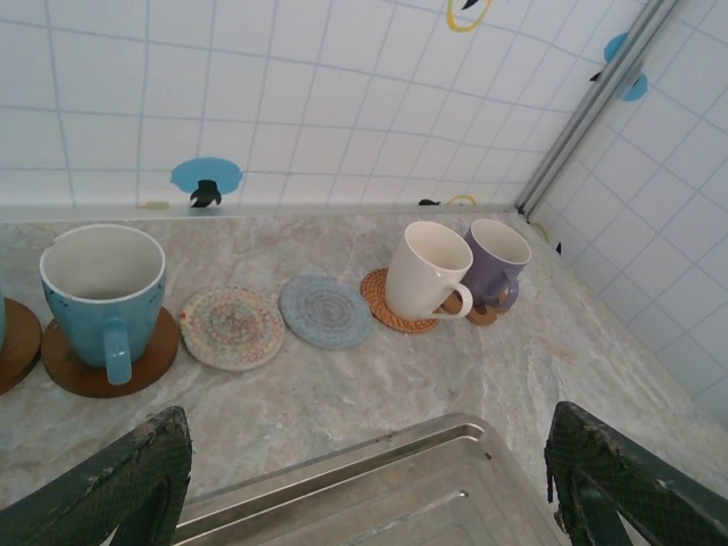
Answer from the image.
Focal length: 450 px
How wide does the grey coaster at <324, 312> measure? Measure in mm. Answer: The breadth of the grey coaster at <324, 312> is about 109 millimeters.
how big is the cup at <102, 272> lengthwise
Measure in mm. Answer: The true length of the cup at <102, 272>, not its pixel size, is 116 millimeters.
